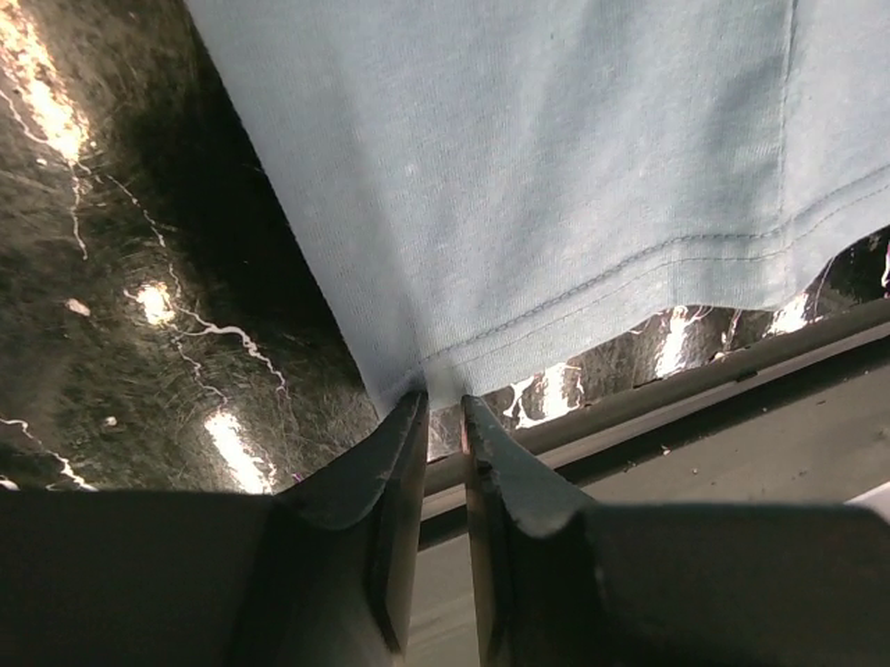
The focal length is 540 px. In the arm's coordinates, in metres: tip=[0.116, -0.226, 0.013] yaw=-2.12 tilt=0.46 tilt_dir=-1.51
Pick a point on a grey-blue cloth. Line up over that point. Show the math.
Grey-blue cloth: pixel (511, 179)
Where the gripper would land: (440, 408)
Offset right in the image ≈ 0.017 m
Offset up in the image ≈ 0.063 m
Image right, in the arm's axes = (cos(yaw), sin(yaw)) = (cos(-2.12), sin(-2.12)) = (-0.522, -0.853)
Image up, in the arm's axes = (-sin(yaw), cos(yaw)) = (0.853, -0.522)
Move = offset right × image right + offset up × image up = 0.017 × (-0.522, -0.853) + 0.063 × (0.853, -0.522) = (0.045, -0.047) m
Goal = tip + move = (0.116, -0.226) + (0.045, -0.047) = (0.161, -0.273) m
Length of the move = √(0.045² + (-0.047)²) = 0.065 m
Lined up before moving (within 0.02 m)? 0.065 ≥ 0.02, so no
